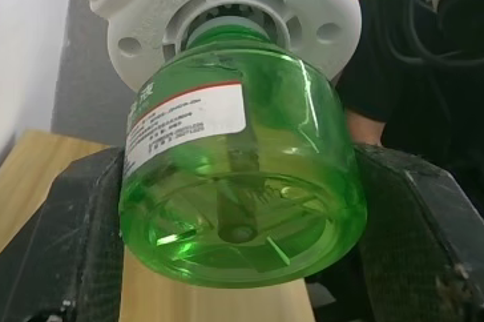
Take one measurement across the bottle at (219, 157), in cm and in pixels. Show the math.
Actual span ≈ 3.7 cm
Edge pixels: (125, 157), (353, 157)
Span in the image = 353 - 125 = 228 px
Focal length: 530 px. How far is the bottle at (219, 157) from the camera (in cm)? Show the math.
Distance = focal length × actual span / span in the image = 530 × 3.7 / 228 = 8.6 cm
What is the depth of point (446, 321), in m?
0.06
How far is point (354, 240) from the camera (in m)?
0.09
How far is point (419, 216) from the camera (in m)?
0.07
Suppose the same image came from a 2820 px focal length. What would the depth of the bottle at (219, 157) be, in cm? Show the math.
Distance = focal length × actual span / span in the image = 2820 × 3.7 / 228 = 45.8 cm
